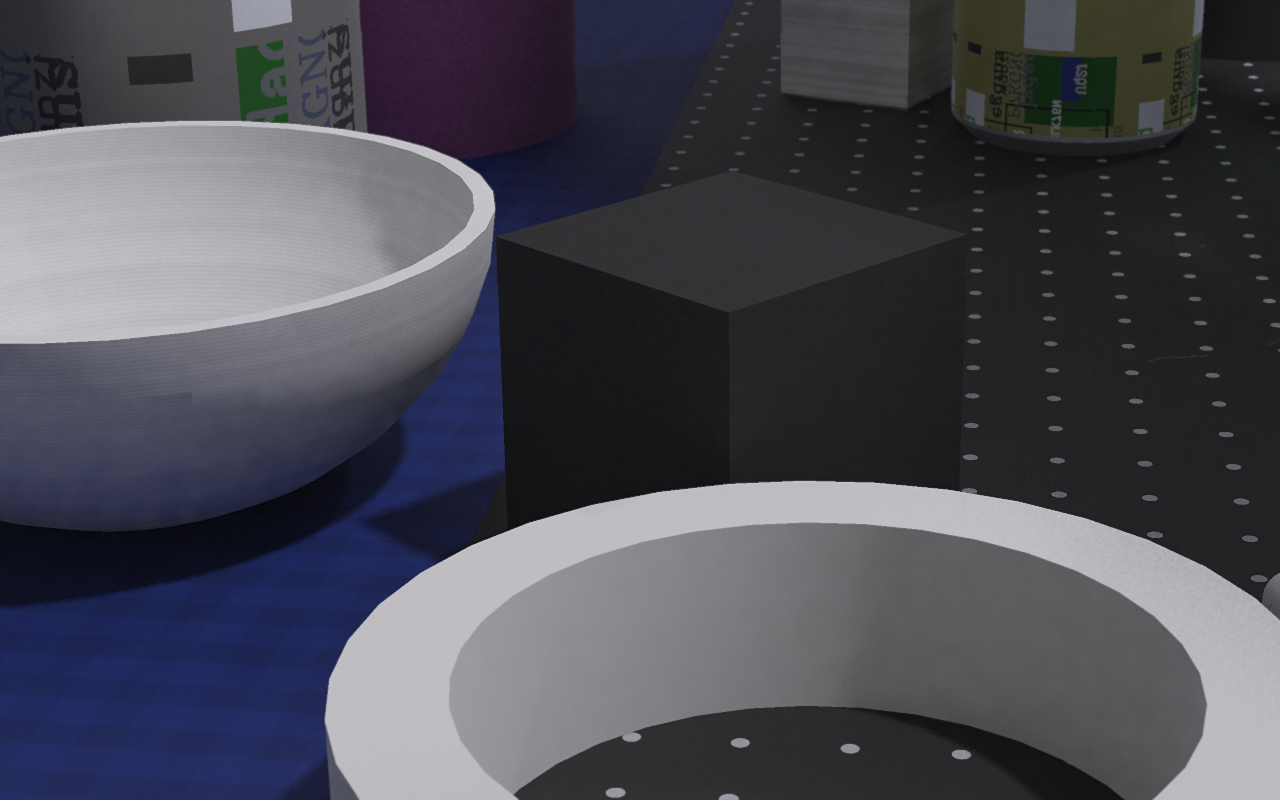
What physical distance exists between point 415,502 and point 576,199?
154 mm

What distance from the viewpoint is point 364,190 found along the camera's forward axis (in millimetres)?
390

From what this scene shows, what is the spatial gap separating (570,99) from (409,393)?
0.218 meters

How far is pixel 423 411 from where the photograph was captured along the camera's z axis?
38.4 centimetres

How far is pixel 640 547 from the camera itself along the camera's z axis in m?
0.277

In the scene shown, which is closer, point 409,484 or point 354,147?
point 409,484

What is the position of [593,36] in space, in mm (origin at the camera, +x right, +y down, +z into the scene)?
(-12, -95, 632)

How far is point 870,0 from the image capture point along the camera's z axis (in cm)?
54.7

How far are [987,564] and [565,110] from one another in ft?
0.933

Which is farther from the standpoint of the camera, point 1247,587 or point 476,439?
point 476,439

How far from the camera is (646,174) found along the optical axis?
1.669ft

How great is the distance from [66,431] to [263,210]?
9.8 centimetres

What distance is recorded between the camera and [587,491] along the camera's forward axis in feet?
1.049

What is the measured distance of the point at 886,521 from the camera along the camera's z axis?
28.1 centimetres

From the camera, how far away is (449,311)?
13.13 inches

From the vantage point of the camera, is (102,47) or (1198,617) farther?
(102,47)

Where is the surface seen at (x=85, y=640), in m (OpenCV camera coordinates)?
(-0.071, 0.031, 0.311)
